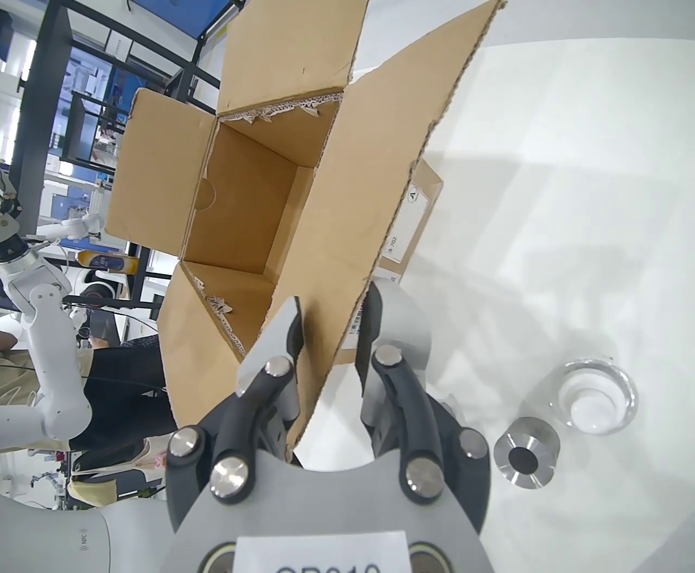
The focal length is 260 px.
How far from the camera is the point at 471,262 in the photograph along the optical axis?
262mm

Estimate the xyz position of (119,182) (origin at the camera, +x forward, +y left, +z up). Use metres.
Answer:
(0.399, 0.356, 0.168)

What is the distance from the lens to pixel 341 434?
0.349 meters

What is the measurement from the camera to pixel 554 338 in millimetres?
208

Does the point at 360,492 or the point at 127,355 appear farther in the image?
the point at 127,355

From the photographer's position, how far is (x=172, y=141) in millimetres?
387

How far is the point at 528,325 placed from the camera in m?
0.222

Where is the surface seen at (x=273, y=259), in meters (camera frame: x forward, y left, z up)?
(0.522, 0.136, 0.053)

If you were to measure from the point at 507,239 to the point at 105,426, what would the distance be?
1.151m

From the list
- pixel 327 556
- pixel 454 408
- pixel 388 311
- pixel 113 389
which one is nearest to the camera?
pixel 327 556

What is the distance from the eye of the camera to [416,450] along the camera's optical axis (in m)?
0.064

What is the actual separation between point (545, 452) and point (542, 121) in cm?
27.7

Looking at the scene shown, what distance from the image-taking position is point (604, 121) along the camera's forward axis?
0.632 feet

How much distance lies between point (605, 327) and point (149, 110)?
59.6 centimetres

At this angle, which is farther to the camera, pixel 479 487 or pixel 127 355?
pixel 127 355

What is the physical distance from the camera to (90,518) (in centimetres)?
40.6

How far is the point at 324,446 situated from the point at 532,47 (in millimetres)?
530

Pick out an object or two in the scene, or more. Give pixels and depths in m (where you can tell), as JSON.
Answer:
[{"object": "short metal cylinder", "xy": [526, 458], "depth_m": 0.178}, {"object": "small clear glass cup", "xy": [594, 399]}]
